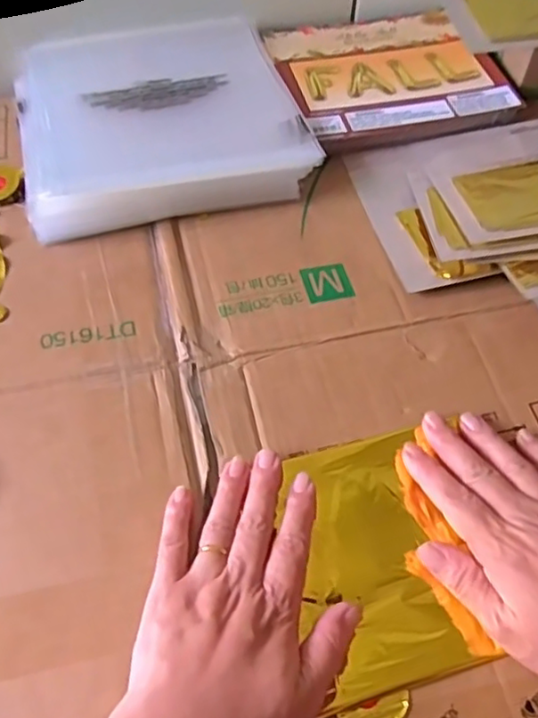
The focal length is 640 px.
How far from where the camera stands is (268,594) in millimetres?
322

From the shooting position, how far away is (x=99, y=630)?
13.08 inches

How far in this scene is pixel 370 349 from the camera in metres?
0.43

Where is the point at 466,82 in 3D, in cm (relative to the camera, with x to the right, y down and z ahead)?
(17.5, -24.6, 57.6)

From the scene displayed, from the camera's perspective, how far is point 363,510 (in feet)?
1.21

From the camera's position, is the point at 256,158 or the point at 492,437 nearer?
the point at 492,437

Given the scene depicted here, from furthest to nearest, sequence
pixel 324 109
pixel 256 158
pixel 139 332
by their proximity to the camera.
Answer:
pixel 324 109 > pixel 256 158 > pixel 139 332

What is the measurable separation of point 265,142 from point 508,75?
0.825 feet

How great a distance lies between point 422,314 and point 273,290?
0.11m

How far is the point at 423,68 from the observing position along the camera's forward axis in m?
0.59

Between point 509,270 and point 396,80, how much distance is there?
238 millimetres

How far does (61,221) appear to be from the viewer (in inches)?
18.56

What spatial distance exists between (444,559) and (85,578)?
0.20 m

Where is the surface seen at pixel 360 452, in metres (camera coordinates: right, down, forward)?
(0.056, 0.057, 0.391)

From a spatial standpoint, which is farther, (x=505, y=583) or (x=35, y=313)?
(x=35, y=313)

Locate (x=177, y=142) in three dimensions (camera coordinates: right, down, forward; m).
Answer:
(-0.073, -0.172, 0.511)

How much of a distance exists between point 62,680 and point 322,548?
15.1cm

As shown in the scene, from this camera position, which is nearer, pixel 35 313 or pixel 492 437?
pixel 492 437

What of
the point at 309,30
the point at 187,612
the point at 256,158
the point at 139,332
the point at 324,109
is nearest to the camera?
the point at 187,612

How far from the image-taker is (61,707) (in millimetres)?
313

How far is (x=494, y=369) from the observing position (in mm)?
425

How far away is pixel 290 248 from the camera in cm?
48.4

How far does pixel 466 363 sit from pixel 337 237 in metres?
0.14
